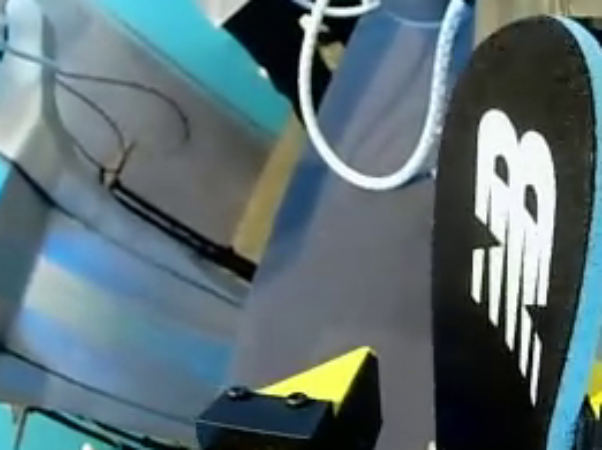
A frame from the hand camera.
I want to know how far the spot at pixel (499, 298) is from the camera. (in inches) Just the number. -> 3.4
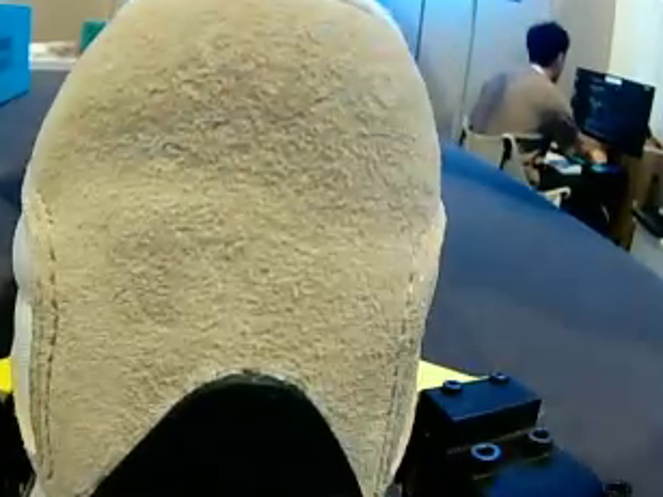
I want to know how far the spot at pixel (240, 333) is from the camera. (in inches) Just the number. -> 2.9
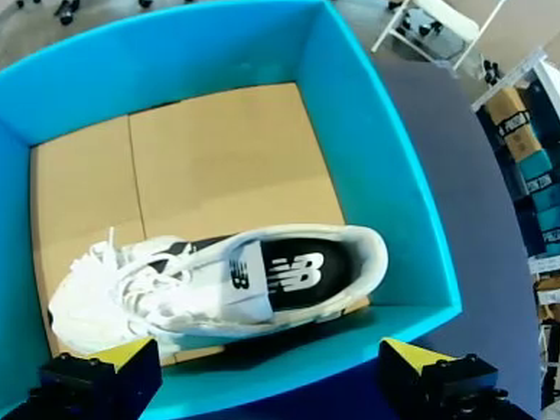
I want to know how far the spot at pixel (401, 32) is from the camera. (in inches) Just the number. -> 65.1
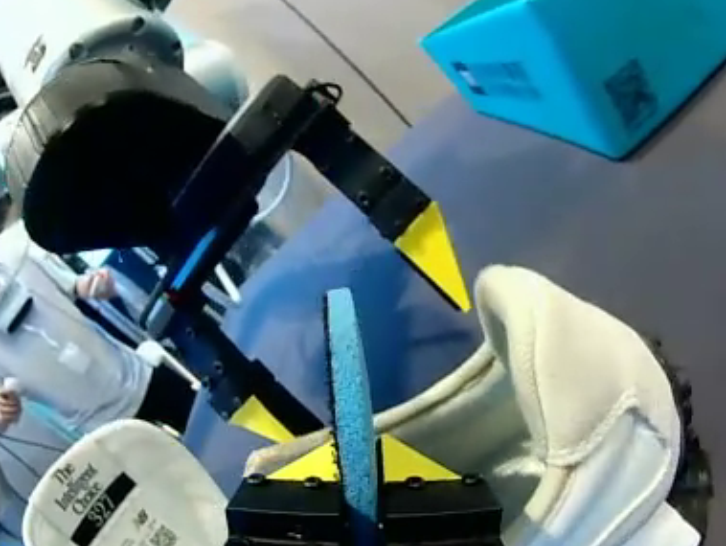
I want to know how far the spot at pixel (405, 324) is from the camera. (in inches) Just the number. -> 13.2
